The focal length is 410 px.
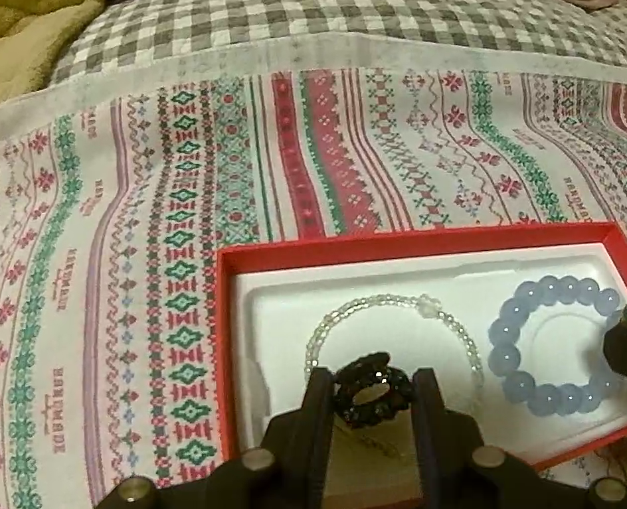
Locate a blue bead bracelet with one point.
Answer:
(522,311)

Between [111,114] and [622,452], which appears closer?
[622,452]

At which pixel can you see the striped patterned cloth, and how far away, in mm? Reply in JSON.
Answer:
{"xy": [76, 274], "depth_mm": 193}

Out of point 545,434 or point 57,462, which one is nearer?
point 545,434

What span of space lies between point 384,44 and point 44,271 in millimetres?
272

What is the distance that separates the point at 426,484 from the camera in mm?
69

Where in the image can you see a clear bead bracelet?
[457,326]

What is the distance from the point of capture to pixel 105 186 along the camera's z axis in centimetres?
25.1

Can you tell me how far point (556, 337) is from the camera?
141mm

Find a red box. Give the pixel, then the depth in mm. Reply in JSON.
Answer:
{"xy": [626, 243], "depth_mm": 148}

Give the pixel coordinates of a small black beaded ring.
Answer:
(370,385)

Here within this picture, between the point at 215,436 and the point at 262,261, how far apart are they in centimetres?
7.4

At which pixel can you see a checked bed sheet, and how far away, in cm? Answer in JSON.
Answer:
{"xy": [281, 8], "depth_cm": 30.1}

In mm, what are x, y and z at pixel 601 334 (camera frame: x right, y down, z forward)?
(121, 33, 140)

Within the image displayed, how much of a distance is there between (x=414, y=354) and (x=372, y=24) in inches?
10.72

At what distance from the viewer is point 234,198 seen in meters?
0.227

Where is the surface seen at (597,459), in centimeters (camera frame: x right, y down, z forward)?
(12.8, 9.4, 13.6)

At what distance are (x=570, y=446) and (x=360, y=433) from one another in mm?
70

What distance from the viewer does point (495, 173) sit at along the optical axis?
0.236 m

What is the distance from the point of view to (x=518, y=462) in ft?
0.210

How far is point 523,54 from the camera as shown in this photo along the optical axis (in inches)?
11.76

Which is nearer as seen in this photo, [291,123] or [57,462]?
[57,462]

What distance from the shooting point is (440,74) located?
10.76 inches
